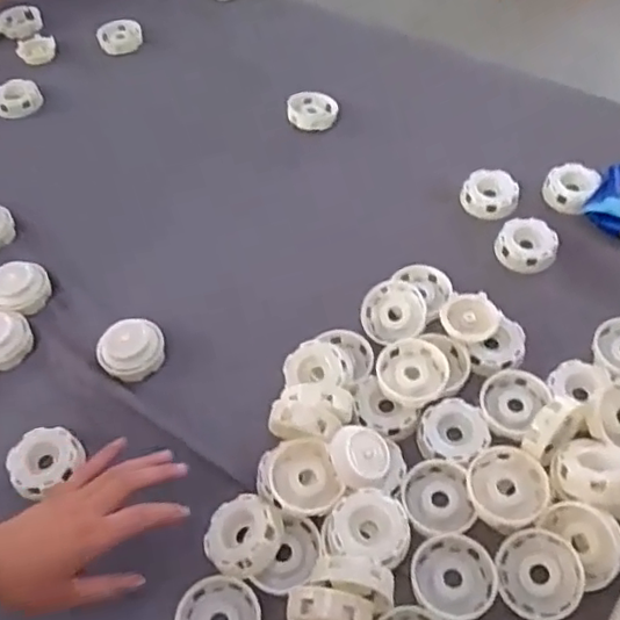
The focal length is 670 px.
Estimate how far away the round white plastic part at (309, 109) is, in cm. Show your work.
Edge pixels: (286, 111), (339, 111)
Physical span ≈ 6.6 cm
Span in pixels = 339 − 286 = 53 px
Distance = focal length × physical span ÷ span in pixels = 670 × 6.6 ÷ 53 = 83.4 cm
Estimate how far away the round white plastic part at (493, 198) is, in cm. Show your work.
Edge pixels: (459, 195), (519, 195)
Physical span ≈ 6.7 cm
Span in pixels = 519 − 459 = 60 px
Distance = focal length × physical span ÷ span in pixels = 670 × 6.7 ÷ 60 = 74.8 cm
